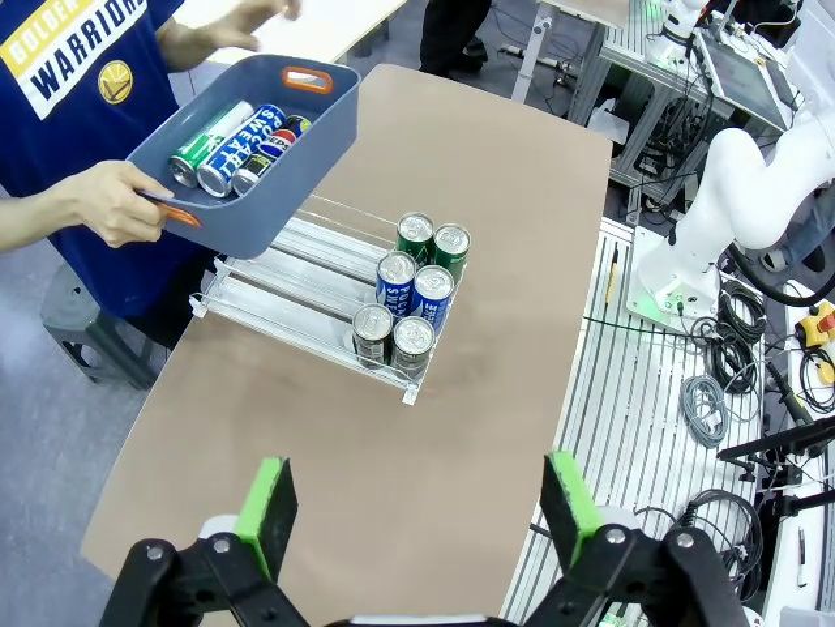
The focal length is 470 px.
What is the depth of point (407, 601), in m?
0.552
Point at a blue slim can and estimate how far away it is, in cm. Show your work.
Pixel: (433, 280)
Edge pixels: (412, 293), (449, 302)
Span in pixels = √((449 - 412)² + (302 - 293)²) = 38 px
Real span ≈ 5.0 cm
Depth = focal length · real span / span in pixels = 470 · 5.0 / 38 = 61.8 cm
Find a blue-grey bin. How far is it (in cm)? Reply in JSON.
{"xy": [239, 227], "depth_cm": 46.3}
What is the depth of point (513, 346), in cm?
73.4
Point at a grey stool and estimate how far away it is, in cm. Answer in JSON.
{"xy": [73, 319], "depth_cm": 114.3}
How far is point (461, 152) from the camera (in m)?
0.912
